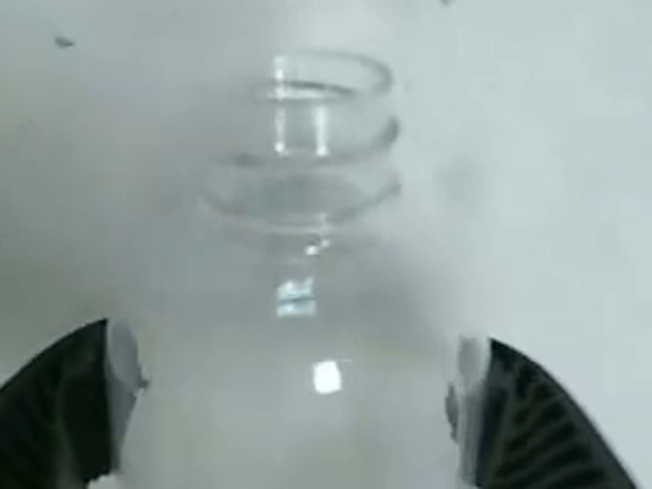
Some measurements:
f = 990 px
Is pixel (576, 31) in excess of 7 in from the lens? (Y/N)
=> N
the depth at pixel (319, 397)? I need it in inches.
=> about 6 in
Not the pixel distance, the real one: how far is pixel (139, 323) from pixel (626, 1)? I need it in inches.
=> about 3 in
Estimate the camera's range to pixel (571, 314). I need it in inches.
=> about 6 in
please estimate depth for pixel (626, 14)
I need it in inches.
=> about 5 in
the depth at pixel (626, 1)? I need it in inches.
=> about 5 in
